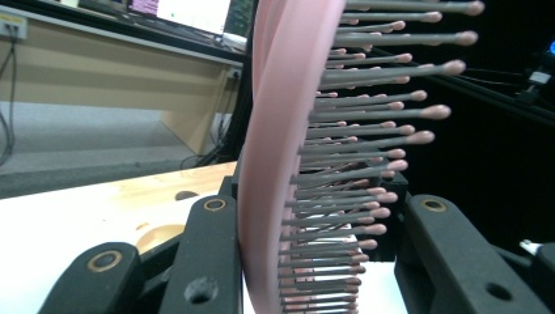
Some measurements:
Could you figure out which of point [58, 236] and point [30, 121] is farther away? Point [30, 121]
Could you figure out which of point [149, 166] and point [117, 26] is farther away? Point [149, 166]
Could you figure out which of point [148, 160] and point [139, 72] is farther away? Point [148, 160]
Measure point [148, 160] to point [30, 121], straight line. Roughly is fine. About 0.7 m
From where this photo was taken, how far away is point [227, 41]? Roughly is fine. About 1.9 m
